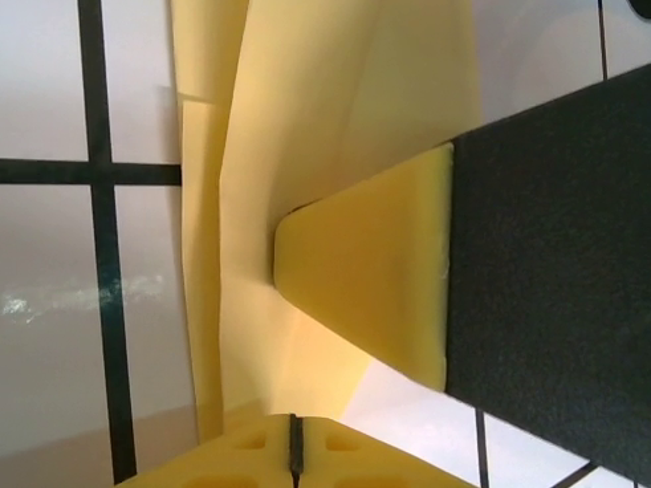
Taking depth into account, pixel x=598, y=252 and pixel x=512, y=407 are 0.02 m apart.
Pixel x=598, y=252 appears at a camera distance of 0.07 m.
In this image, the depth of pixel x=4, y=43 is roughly 0.08 m.
